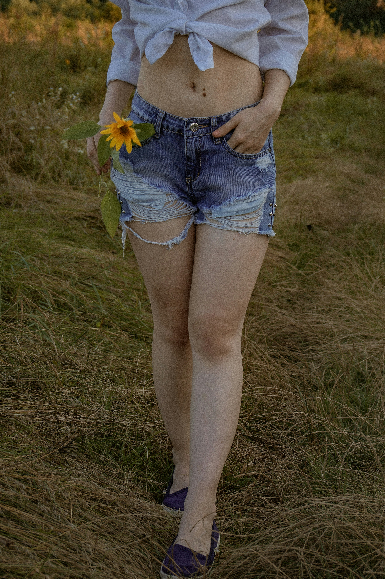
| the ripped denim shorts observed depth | 152 cm |
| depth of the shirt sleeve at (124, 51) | 168 cm |
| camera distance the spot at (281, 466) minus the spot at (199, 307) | 33 cm |
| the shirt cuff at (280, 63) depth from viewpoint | 154 cm |
